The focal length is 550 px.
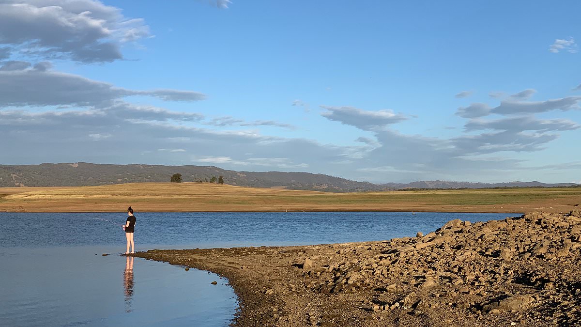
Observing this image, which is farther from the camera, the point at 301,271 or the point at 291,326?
the point at 301,271

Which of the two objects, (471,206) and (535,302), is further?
(471,206)

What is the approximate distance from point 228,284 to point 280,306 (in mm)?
4337

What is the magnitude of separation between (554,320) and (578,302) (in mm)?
1116

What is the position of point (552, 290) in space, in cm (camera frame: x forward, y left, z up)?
(1206, -577, -281)

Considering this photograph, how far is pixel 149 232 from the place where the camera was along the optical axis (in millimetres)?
38156

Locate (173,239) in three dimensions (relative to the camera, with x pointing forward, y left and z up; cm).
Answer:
(3322, 713, -459)

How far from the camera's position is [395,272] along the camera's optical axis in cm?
1573

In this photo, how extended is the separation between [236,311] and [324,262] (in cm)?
666

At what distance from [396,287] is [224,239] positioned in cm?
2007

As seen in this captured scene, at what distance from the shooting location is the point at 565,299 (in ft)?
37.0

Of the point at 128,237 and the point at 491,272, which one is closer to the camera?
the point at 491,272

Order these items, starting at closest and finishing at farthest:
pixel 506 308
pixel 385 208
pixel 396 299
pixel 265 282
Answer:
pixel 506 308, pixel 396 299, pixel 265 282, pixel 385 208

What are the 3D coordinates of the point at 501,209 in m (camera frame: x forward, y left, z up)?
(71.56, -27.60, -6.02)

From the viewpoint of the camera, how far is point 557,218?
67.5 ft

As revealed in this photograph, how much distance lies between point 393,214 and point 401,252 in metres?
50.4

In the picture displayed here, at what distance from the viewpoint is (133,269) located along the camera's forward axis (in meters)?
20.2

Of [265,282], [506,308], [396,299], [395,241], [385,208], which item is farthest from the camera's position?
[385,208]

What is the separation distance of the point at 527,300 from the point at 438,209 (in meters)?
66.3

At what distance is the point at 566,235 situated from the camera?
17703 mm

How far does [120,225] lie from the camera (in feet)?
143

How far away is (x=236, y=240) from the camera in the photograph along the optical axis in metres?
32.6

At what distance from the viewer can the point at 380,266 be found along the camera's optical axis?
54.7 ft
